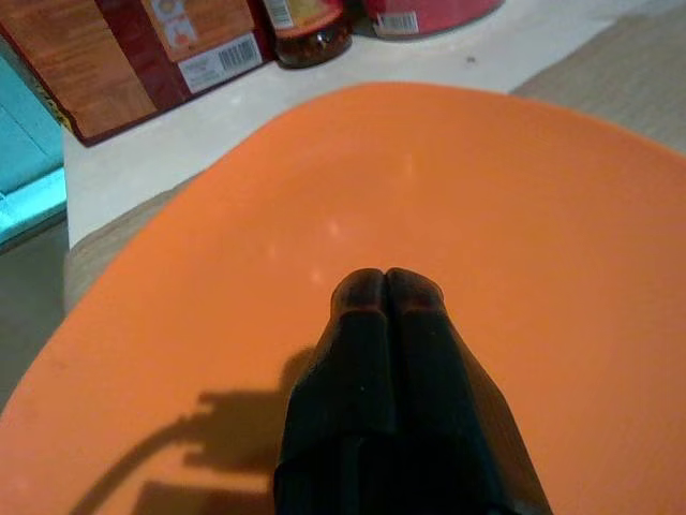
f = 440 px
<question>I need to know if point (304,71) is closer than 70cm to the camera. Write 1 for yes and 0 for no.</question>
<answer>1</answer>
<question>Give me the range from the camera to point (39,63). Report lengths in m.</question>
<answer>Approximately 0.289m</answer>
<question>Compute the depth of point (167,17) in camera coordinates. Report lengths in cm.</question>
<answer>Approximately 30.2cm</answer>
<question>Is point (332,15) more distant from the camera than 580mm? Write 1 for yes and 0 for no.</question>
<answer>0</answer>
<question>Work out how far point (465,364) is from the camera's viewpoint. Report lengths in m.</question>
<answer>Approximately 0.069m</answer>
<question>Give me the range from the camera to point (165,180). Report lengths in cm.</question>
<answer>Approximately 26.4cm</answer>
